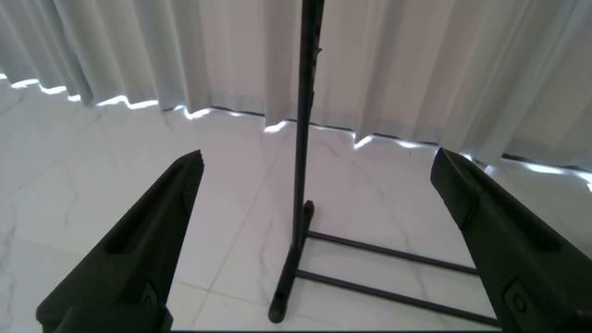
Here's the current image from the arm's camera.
Prompt: From this vantage point, how far off is pixel (59, 271)? In millimeters, please.
Response: around 823 mm

Prompt: Calculate the distance from pixel (59, 271) to pixel (369, 230). In millimeters, please.
Response: around 919 mm

Prompt: In this picture, how far from the camera is pixel (235, 100)? In millimeters, please.
Response: around 1455 mm

Prompt: which of pixel (20, 107) and pixel (339, 15) does the camera see from farther away
Response: pixel (20, 107)

